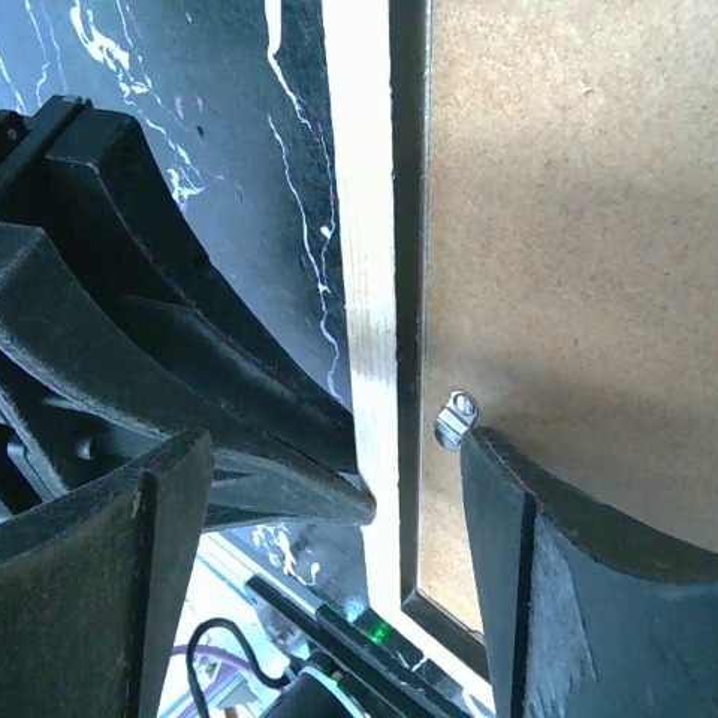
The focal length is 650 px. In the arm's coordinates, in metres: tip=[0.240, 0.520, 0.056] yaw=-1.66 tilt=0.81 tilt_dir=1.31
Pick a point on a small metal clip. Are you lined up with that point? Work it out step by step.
Small metal clip: pixel (459, 407)
Going straight down, the gripper lands at: (411, 384)
Gap right in the image ≈ 0.015 m
Gap up in the image ≈ 0.002 m
Image right, in the arm's axes = (cos(yaw), sin(yaw)) = (cos(-1.66), sin(-1.66)) = (-0.089, -0.996)
Image up, in the arm's axes = (-sin(yaw), cos(yaw)) = (0.996, -0.089)
Move = gap right × image right + gap up × image up = 0.015 × (-0.089, -0.996) + 0.002 × (0.996, -0.089) = (0.001, -0.015) m
Goal = tip + move = (0.240, 0.520) + (0.001, -0.015) = (0.241, 0.505) m
Distance to move = √(0.001² + (-0.015)²) = 0.015 m
Lined up (within 0.02 m)? 0.015 < 0.02, so yes
